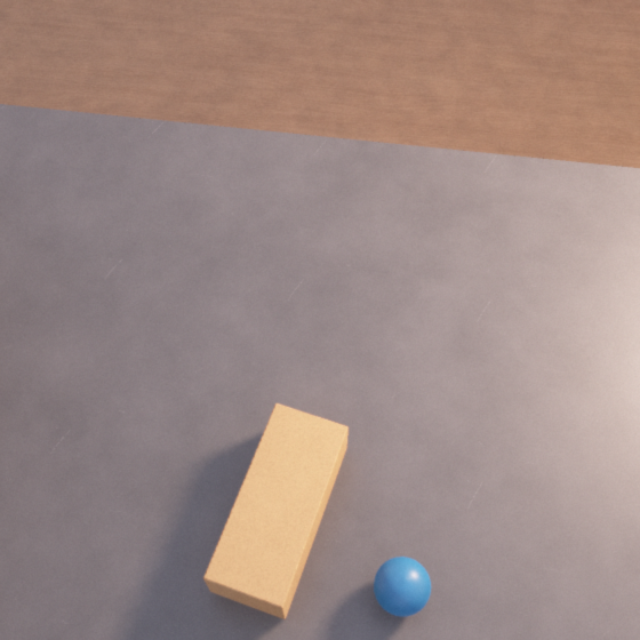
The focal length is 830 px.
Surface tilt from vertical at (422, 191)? 90 deg
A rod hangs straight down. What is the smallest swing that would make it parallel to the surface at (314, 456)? 90 deg
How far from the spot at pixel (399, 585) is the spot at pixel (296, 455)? 115 mm
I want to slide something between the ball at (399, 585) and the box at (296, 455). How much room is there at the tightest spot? 51 mm
